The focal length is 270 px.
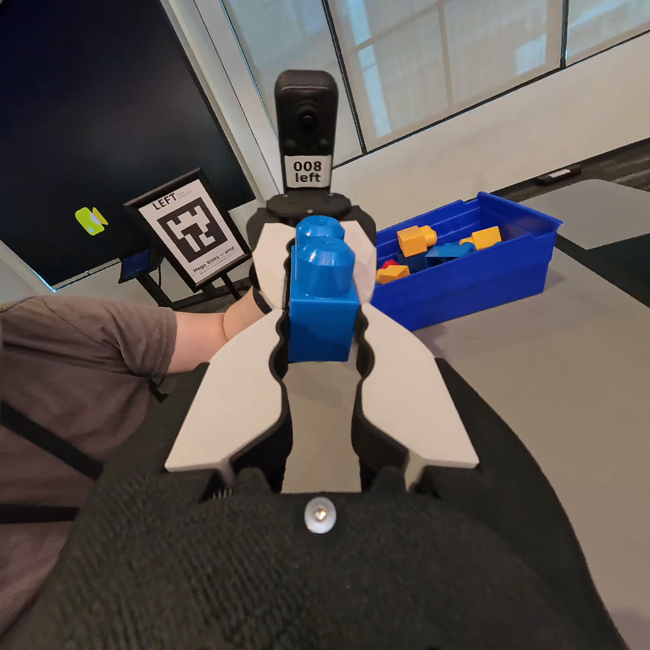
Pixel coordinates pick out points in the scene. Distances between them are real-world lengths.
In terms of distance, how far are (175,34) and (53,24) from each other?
1.570ft

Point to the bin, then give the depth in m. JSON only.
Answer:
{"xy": [475, 291], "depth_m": 0.378}

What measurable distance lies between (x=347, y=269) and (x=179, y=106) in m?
1.529

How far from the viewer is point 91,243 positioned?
1638mm

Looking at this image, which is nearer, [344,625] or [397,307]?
[344,625]

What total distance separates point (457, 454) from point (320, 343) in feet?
0.263

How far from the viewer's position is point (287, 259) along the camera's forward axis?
0.581 ft

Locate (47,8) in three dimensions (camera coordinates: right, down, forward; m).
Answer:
(-1.046, -1.191, 1.028)

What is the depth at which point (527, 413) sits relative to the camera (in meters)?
0.268

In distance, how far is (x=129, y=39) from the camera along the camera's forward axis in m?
1.055

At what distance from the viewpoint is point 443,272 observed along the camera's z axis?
35.4 cm

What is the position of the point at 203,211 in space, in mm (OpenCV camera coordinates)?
(-391, -364, 876)

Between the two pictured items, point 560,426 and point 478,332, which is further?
point 478,332

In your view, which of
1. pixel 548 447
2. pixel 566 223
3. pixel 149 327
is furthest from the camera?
pixel 566 223

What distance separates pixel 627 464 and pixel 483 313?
0.730ft

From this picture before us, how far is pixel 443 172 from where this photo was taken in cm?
249.0

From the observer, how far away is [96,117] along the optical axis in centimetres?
122.6

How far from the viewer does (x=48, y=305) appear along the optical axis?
35.8 cm
